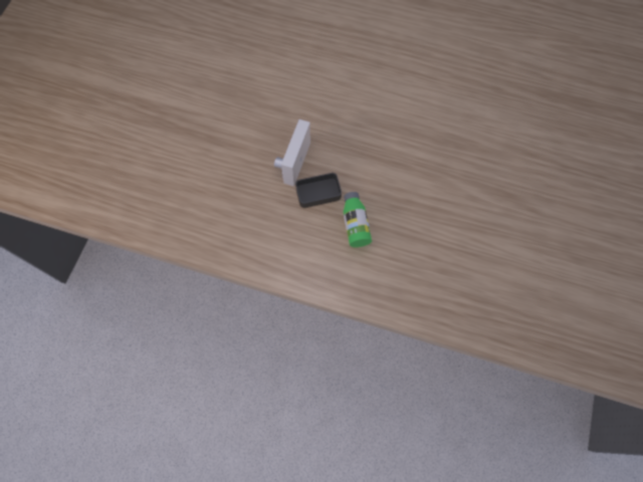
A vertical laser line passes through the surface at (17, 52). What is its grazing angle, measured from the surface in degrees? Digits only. 90
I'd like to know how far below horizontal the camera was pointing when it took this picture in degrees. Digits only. 69
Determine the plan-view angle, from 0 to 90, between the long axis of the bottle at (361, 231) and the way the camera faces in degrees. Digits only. 10
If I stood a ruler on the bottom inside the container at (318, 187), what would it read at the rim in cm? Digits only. 2
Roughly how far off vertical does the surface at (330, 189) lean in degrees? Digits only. 90
